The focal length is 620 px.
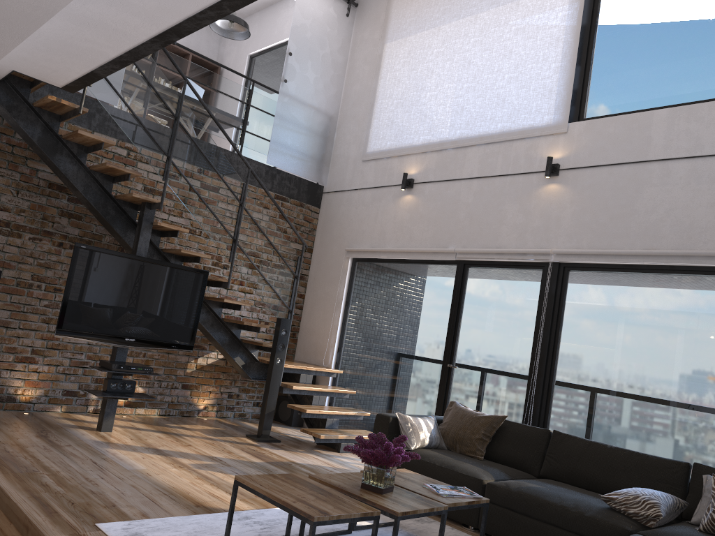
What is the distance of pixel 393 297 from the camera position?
264 inches

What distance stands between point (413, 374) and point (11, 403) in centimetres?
373

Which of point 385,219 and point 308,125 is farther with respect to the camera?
point 308,125

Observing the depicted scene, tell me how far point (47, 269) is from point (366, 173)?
356cm

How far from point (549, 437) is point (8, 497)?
140 inches

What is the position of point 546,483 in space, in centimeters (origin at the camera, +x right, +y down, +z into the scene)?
(126, 138, 414)

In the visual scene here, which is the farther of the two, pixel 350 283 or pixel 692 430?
pixel 350 283

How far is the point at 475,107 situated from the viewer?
628 cm

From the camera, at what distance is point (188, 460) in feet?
15.5

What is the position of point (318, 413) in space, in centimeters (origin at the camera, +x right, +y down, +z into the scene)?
(-38, 133, 606)

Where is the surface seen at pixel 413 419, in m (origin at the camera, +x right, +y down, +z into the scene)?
(0.43, 1.09, 4.77)

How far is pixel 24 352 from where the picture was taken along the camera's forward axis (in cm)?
554

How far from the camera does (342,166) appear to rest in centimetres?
765

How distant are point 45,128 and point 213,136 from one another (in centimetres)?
517

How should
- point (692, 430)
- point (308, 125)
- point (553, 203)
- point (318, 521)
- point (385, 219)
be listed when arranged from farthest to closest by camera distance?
point (308, 125), point (385, 219), point (553, 203), point (692, 430), point (318, 521)

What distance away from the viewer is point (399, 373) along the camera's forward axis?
645 cm

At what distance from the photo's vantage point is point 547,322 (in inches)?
209

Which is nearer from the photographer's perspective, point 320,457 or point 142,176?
point 320,457

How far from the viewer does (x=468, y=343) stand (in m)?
5.92

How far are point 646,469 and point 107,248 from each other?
4979 mm

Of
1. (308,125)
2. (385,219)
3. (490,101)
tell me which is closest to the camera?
(490,101)

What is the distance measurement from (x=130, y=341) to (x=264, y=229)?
1657mm

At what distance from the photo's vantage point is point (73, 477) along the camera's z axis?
3.82m
